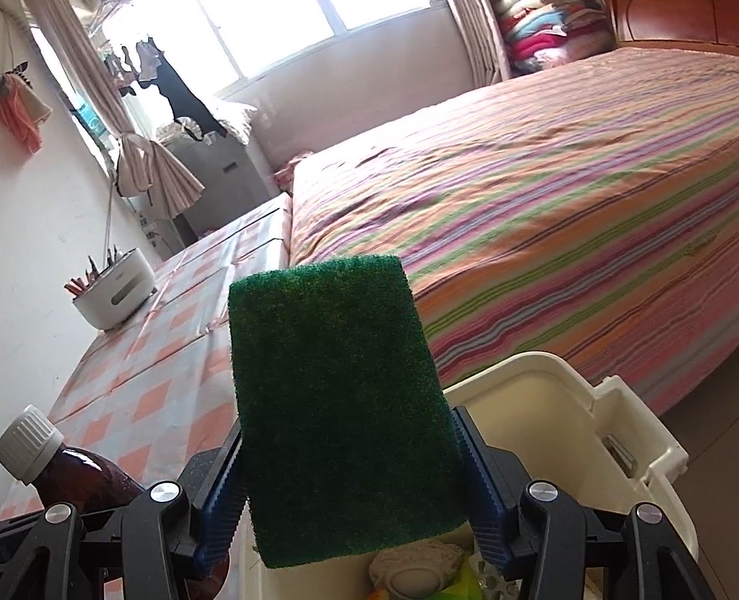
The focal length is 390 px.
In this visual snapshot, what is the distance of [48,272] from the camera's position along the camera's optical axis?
36.21 inches

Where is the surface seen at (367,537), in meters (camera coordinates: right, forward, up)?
(0.000, 0.088, -0.063)

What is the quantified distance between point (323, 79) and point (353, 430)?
110.84 inches

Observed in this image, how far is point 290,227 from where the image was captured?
798 millimetres

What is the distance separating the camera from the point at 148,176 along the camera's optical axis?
1573mm

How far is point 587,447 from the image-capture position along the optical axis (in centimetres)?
18.8

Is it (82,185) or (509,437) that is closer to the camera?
(509,437)

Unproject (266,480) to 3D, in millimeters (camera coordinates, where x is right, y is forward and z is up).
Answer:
(-27, 92, -48)

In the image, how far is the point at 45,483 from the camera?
0.308 feet

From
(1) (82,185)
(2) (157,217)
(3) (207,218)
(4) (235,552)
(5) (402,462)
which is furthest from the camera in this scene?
(3) (207,218)

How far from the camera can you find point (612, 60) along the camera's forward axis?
1202 mm

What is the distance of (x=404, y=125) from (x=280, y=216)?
2.066 feet

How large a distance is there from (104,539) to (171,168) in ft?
6.53

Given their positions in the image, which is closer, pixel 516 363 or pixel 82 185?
pixel 516 363

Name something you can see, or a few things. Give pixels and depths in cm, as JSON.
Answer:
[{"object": "sponge", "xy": [336, 402], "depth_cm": 10.2}, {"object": "white utensil holder", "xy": [112, 295], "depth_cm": 73.0}, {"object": "bin", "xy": [654, 433], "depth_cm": 14.1}, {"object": "bottle", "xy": [79, 475], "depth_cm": 10.5}]

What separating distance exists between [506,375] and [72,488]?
0.23 metres

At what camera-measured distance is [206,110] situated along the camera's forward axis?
5.581 ft

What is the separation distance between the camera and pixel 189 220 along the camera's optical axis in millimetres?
2127
